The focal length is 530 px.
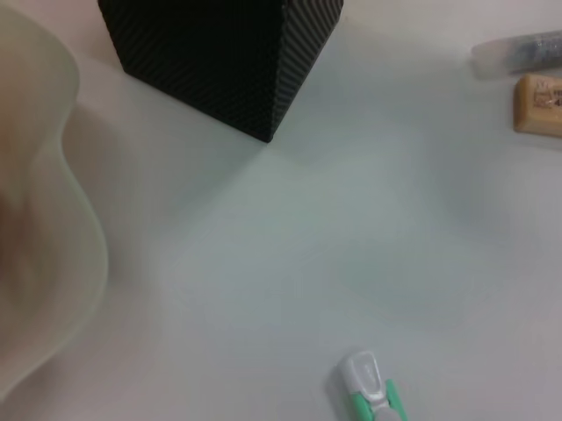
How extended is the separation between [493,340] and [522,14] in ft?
0.509

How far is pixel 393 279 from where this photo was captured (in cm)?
21.5

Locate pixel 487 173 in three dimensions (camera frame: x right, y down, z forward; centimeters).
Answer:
(9.1, -1.7, 23.1)

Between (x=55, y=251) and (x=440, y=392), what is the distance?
0.147 m

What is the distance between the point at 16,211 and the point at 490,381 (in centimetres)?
19.1

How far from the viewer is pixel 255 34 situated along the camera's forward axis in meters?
0.172

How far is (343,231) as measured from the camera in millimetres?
220

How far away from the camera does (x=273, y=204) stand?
22.2 cm

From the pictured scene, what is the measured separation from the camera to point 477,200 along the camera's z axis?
22.7cm

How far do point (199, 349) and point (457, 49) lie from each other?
17.6 cm

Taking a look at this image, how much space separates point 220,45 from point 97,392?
0.435ft

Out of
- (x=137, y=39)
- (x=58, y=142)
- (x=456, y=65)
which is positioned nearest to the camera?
(x=58, y=142)

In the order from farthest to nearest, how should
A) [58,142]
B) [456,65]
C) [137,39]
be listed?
[456,65], [137,39], [58,142]

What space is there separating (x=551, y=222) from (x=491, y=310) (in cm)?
4.7

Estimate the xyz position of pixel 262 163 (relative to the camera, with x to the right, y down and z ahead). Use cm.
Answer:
(-0.6, -2.1, 22.7)

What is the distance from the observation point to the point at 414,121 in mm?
236

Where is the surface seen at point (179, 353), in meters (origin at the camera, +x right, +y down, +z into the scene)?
(-0.036, 0.053, 0.203)

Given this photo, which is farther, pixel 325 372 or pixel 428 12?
pixel 428 12

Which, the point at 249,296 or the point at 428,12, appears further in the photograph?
the point at 428,12

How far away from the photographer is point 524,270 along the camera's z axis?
0.218 m

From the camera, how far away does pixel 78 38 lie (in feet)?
0.791

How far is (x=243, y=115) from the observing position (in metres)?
0.220
